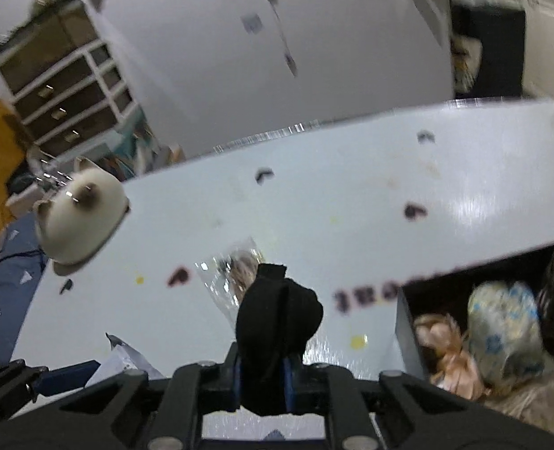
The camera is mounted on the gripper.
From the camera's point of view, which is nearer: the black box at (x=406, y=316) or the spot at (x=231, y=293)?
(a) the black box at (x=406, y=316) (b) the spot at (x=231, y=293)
(a) the black box at (x=406, y=316)

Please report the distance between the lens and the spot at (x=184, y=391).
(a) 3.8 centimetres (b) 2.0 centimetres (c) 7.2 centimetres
(c) 7.2 centimetres

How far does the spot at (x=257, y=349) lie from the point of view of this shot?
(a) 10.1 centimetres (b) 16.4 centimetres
(a) 10.1 centimetres

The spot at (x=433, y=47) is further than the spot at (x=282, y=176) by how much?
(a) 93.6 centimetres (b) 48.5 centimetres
(b) 48.5 centimetres

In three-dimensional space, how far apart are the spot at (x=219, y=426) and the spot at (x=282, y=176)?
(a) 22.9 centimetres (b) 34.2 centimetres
(b) 34.2 centimetres

